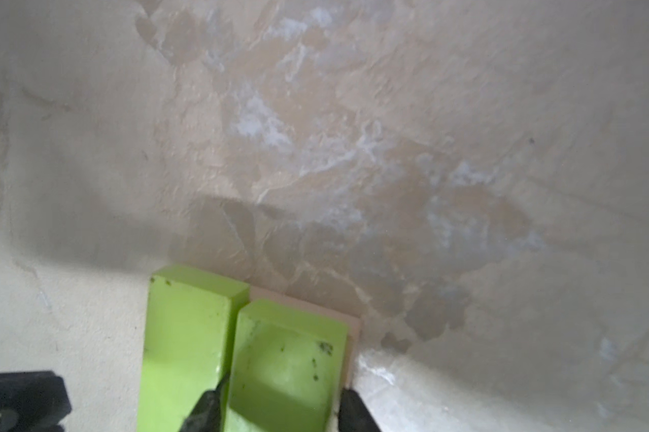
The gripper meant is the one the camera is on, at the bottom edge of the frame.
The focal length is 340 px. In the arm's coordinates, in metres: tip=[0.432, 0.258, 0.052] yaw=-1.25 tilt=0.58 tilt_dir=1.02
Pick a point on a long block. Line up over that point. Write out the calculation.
Long block: at (283, 394)
Spot straight below the gripper: (277, 413)
Offset right in the image ≈ 0.002 m
Offset up in the image ≈ 0.006 m
Image right, in the arm's axes = (cos(yaw), sin(yaw)) = (cos(-1.25), sin(-1.25)) = (0.315, -0.949)
Image up, in the arm's axes = (-sin(yaw), cos(yaw)) = (0.949, 0.315)
Move = offset right * image right + offset up * image up = 0.002 * (0.315, -0.949) + 0.006 * (0.949, 0.315) = (0.006, 0.000) m
New position = tip + move = (0.432, 0.258) + (0.006, 0.000) = (0.438, 0.258) m
Length of the move = sqrt(0.006^2 + 0.000^2) = 0.006 m
Lined up to begin with (within 0.02 m)? 0.006 < 0.02, so yes
